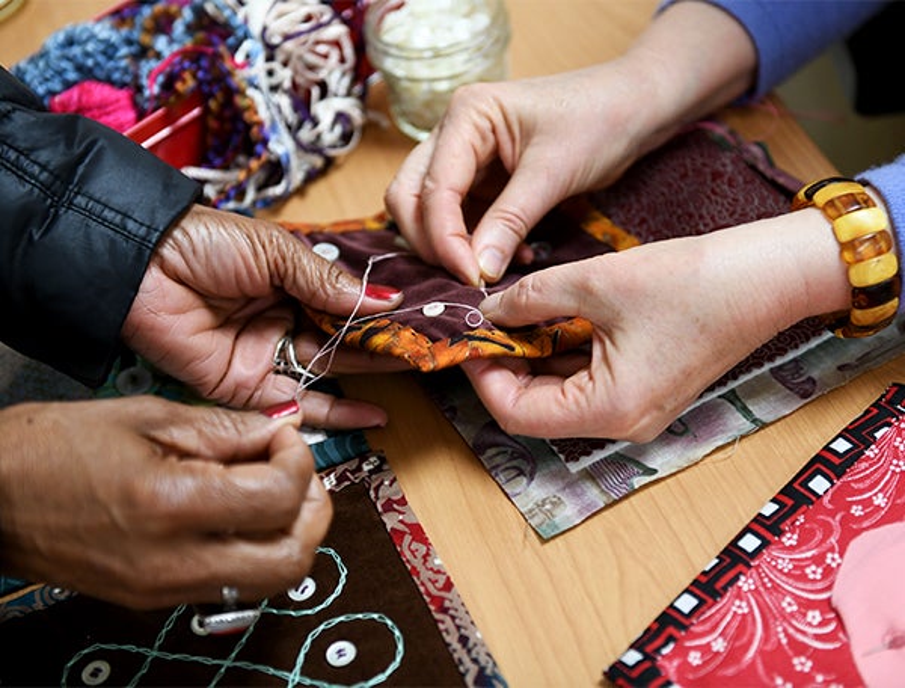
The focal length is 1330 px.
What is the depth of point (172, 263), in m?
0.60
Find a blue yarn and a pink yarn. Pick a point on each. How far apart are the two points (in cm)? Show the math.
Blue yarn: pixel (79, 59), depth ≈ 69.9 cm
Pink yarn: pixel (98, 104), depth ≈ 68.3 cm
Difference in the image plane ≈ 3.0 cm
Depth difference = 69.9 - 68.3 = 1.6 cm
Straight-line distance = √(difference in the image plane² + depth difference²) = √(3.0² + 1.6²) = 3.4 cm
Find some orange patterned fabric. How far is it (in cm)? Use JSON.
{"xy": [453, 294], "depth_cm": 59.8}
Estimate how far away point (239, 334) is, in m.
0.62
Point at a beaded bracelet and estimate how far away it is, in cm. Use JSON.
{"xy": [858, 254], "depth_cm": 55.7}
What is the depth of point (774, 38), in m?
0.70
